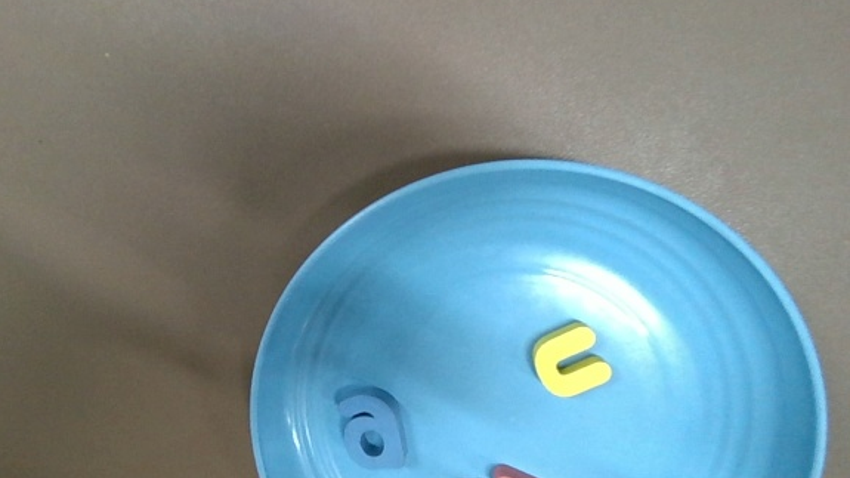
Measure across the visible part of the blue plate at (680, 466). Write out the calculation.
Actual size ≈ 19.2 cm
Edges: (251, 423), (819, 368)
Size in the image = √((819 − 251)² + (423 − 368)²) = 571 px
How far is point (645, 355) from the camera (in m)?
0.21
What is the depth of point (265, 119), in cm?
21.4
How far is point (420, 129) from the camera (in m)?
0.21
